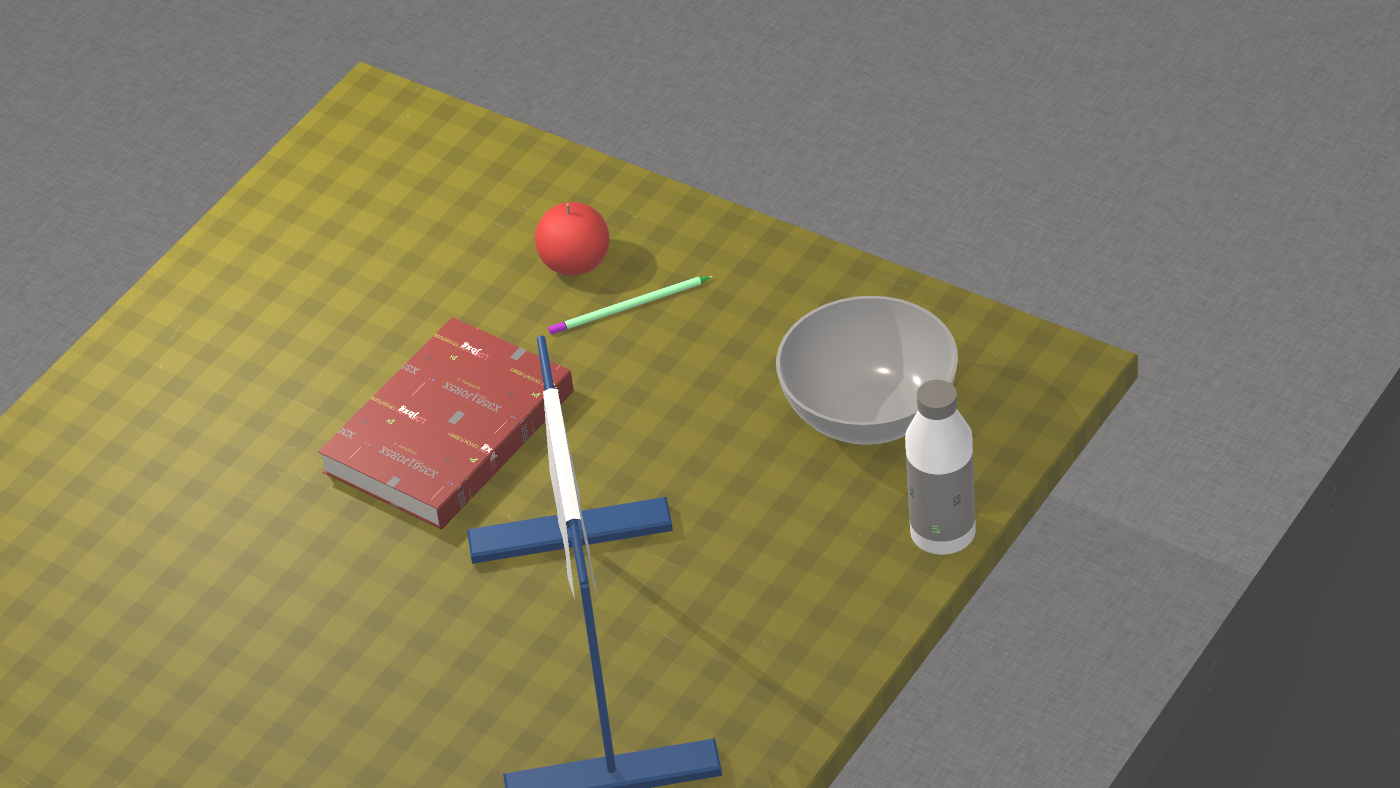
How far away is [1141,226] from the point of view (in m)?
4.190

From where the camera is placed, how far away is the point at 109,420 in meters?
3.125

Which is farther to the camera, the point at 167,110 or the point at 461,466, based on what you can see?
the point at 167,110

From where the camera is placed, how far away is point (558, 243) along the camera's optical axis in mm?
3164

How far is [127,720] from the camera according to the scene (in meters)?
2.897

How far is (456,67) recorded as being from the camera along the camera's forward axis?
4468 mm

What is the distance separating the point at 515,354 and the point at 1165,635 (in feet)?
3.106

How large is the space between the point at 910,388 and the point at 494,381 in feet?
1.109

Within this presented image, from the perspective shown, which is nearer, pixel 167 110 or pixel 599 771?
pixel 599 771

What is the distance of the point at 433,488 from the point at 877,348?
38.2 cm

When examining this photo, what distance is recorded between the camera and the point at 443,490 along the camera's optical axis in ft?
9.865

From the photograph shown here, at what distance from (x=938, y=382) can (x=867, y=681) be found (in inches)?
9.15

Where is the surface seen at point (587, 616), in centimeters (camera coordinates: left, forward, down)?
(8.0, 268.4, 15.7)

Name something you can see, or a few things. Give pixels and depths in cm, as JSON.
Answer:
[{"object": "book", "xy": [444, 423], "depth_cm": 305.9}, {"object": "bowl", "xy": [863, 366], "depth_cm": 309.1}]

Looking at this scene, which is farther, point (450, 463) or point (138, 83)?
point (138, 83)

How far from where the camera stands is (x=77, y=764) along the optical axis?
2.870m

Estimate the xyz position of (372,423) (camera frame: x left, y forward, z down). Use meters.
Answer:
(0.265, 3.065, 0.024)

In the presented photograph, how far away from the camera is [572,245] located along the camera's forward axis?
3.163m
